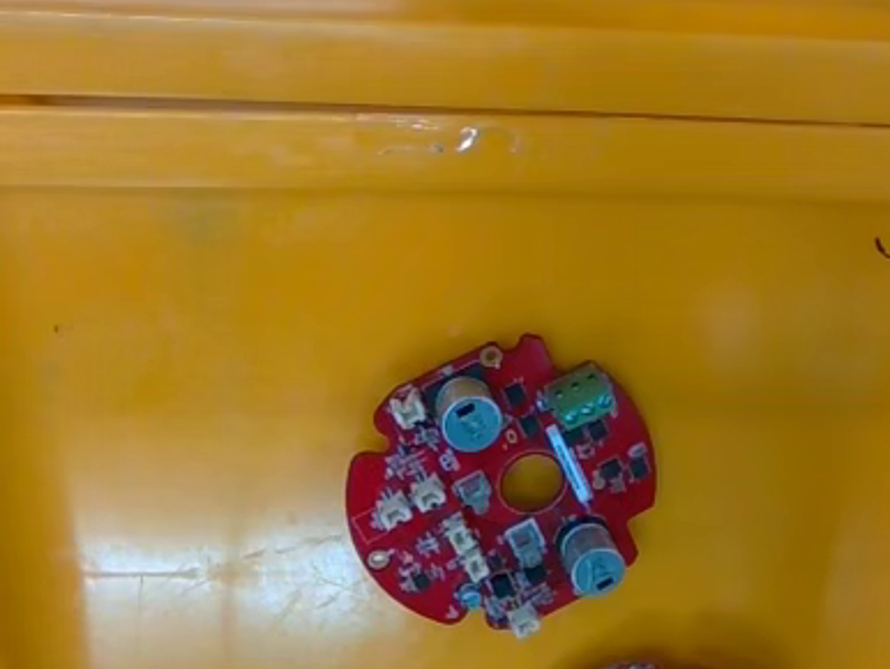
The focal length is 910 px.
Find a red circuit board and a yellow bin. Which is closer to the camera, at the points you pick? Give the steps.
Red circuit board: at (404, 510), depth ≈ 25.4 cm
Yellow bin: at (828, 141), depth ≈ 17.5 cm
Comparison: 17.5 < 25.4
Answer: yellow bin
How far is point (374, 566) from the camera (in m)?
0.265
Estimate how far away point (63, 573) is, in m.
0.277
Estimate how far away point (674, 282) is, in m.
0.253
